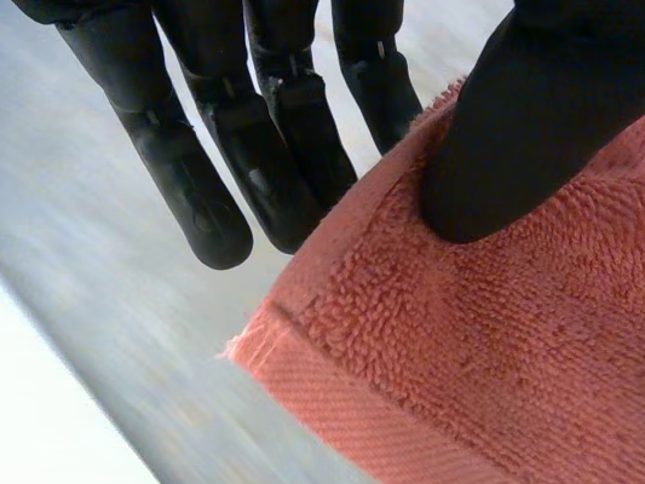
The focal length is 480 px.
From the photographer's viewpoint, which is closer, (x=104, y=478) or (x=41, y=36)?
(x=104, y=478)

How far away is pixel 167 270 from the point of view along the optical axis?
0.589 metres

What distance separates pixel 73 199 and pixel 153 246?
0.128 m

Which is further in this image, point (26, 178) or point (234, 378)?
point (26, 178)

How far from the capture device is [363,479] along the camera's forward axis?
476mm

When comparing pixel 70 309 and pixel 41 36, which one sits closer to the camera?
pixel 70 309

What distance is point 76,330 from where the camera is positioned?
0.582m

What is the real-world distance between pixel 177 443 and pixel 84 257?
25.7 centimetres

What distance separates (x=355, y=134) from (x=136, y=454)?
450 millimetres

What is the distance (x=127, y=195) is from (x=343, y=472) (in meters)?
0.425

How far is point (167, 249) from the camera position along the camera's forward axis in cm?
59.5

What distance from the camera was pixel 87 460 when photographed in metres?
0.529

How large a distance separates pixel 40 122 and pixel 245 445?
0.499 metres

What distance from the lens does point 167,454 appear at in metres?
0.529

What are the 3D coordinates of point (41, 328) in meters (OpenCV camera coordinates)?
(-0.339, 0.105, 0.585)

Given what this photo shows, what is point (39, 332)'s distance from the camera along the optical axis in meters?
0.582

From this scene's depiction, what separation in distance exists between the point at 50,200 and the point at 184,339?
0.259 m

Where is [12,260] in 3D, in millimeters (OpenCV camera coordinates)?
(-386, 24, 609)

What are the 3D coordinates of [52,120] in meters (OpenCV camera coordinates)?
(-0.359, -0.162, 0.654)

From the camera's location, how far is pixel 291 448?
50.7 cm

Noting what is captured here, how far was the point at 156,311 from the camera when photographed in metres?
0.577
